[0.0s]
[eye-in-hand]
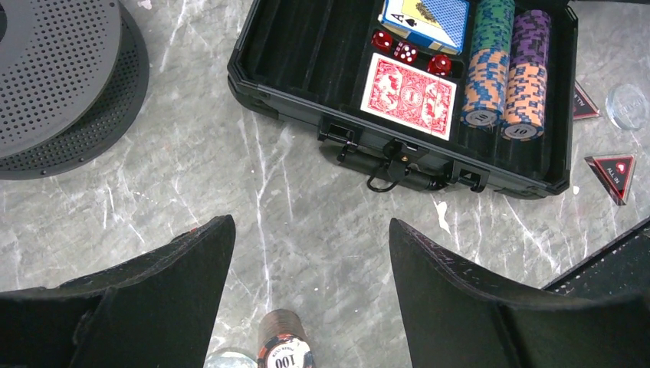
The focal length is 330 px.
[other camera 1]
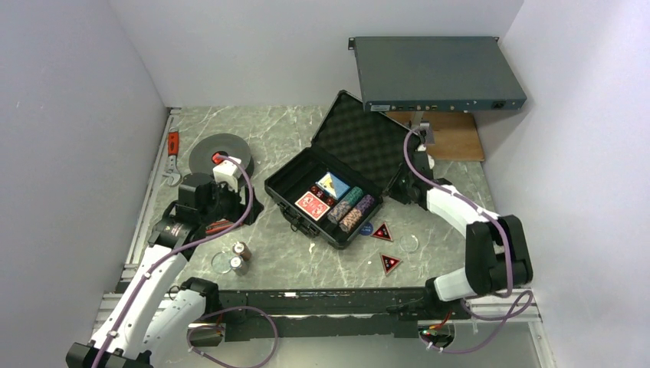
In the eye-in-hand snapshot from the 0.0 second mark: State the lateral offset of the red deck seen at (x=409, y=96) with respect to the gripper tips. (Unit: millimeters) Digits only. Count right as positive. +84
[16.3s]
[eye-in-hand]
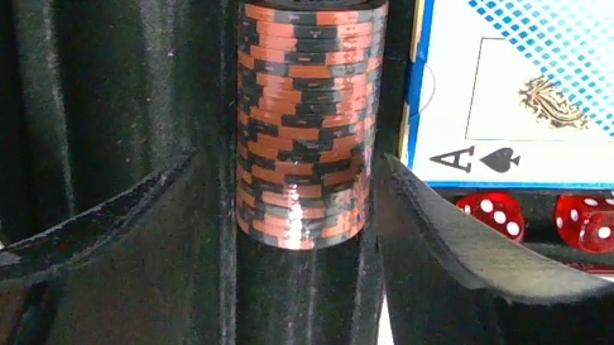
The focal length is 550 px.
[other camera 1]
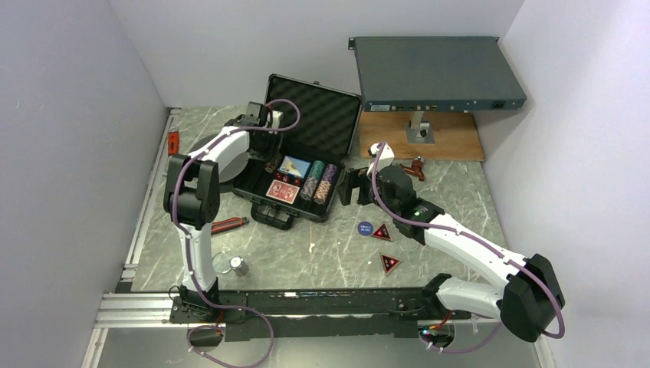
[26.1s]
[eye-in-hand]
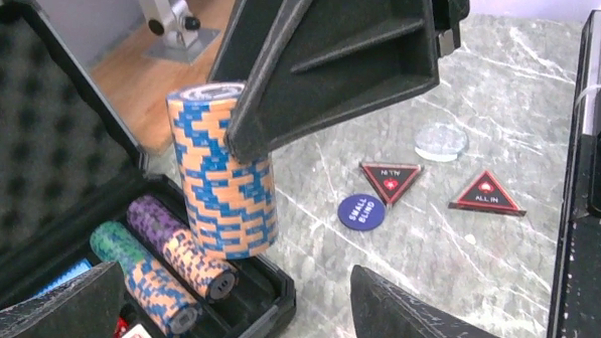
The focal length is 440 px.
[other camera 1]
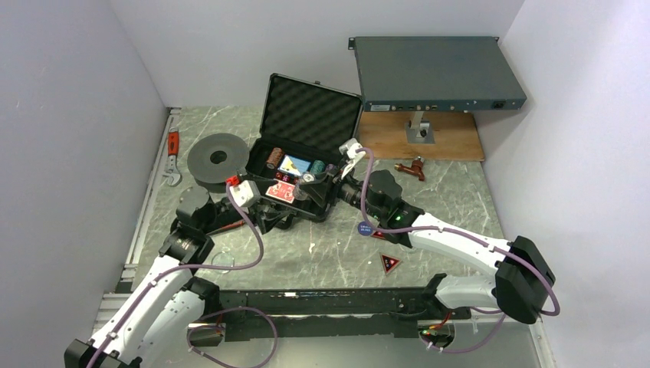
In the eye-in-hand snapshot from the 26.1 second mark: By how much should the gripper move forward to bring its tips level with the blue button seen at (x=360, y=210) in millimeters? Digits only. 218
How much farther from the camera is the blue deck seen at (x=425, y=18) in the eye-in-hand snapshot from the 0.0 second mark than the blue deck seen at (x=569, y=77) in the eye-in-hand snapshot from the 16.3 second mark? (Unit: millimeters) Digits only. 176
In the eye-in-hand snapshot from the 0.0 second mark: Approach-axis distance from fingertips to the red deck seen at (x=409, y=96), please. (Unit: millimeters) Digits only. 182
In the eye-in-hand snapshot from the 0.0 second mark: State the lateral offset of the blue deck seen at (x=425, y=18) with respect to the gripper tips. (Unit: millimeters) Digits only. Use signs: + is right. +106
